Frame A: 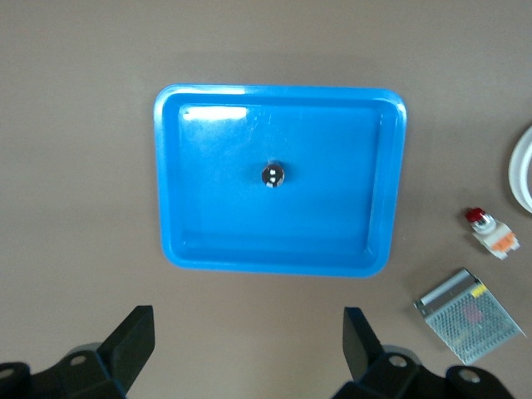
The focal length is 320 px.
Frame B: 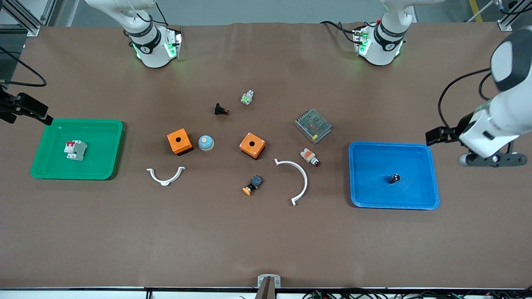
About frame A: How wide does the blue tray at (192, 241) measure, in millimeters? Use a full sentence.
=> Measured across, the blue tray at (192, 241) comes to 337 millimetres.
